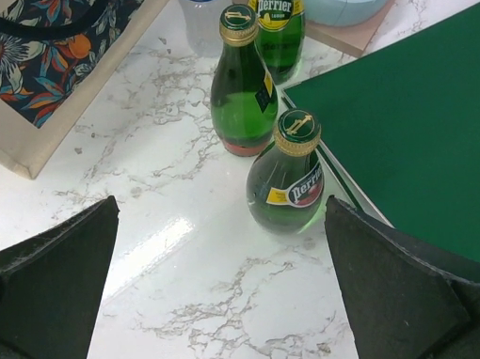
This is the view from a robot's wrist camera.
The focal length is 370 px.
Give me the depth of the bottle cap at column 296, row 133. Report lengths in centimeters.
21.8 cm from the camera.

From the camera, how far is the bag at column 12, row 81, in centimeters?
About 37.1 cm from the camera.

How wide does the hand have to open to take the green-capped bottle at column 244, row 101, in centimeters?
5.0 cm, roughly.

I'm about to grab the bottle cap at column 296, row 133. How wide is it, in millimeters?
Roughly 27 mm.

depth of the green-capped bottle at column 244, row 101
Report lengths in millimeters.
It's roughly 317 mm from the lens.

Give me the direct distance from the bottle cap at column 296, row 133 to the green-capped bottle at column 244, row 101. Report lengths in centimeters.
About 10.8 cm, straight-line.

